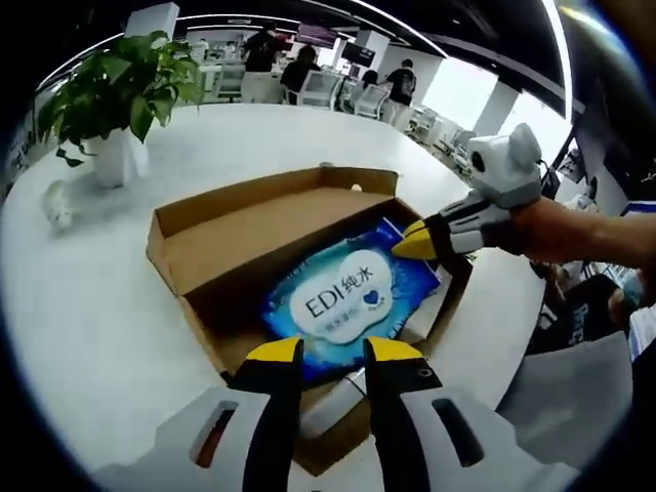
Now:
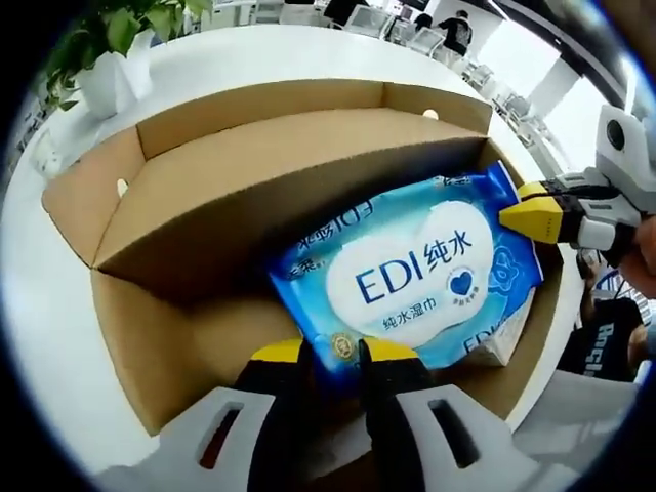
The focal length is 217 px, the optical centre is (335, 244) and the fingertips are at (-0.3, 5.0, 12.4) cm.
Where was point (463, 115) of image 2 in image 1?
[378, 184]
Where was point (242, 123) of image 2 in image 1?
[228, 212]
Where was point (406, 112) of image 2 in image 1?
[339, 188]
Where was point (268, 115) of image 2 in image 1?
[245, 204]
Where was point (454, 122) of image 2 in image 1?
[372, 191]
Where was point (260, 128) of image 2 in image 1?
[242, 216]
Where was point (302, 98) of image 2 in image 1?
[267, 190]
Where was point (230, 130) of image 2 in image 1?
[220, 218]
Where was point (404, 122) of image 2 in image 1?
[336, 199]
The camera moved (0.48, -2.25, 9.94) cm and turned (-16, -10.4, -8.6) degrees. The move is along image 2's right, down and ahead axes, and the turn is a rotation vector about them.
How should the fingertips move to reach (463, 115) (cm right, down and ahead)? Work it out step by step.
Same point in image 1: (378, 184)
Lens distortion: too large to triangulate
Estimated depth ≈ 17.3 cm
Right of the camera ≈ 13.8 cm
Down from the camera ≈ -13.9 cm
Offset = (right, down, depth) − fingertips = (13.8, -13.9, 17.3) − (-0.3, 5.0, 12.4) = (14.1, -18.9, 4.9) cm
Between the fingers? no
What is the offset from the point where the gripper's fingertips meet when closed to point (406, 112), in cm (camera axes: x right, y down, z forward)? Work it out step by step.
Same point in image 1: (339, 188)
Lens distortion: too large to triangulate
Estimated depth ≈ 22.2 cm
Right of the camera ≈ 8.7 cm
Down from the camera ≈ -16.3 cm
Offset = (right, down, depth) − fingertips = (8.7, -16.3, 22.2) − (-0.3, 5.0, 12.4) = (9.0, -21.3, 9.8) cm
Between the fingers? no
